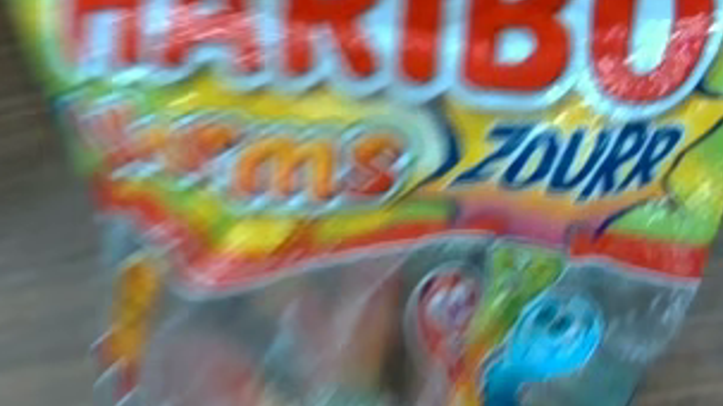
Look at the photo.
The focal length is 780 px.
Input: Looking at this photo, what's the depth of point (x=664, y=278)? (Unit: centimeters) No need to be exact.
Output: 15 centimeters or so.
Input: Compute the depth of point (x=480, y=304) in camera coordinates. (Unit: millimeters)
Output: That's 146 millimeters.
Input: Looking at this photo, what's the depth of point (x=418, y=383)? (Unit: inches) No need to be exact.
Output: It's about 6 inches away.
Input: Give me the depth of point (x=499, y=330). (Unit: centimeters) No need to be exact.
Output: About 15 centimeters.
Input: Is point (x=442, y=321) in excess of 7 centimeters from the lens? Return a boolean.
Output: true
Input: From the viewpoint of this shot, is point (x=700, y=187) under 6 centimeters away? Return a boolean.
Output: false
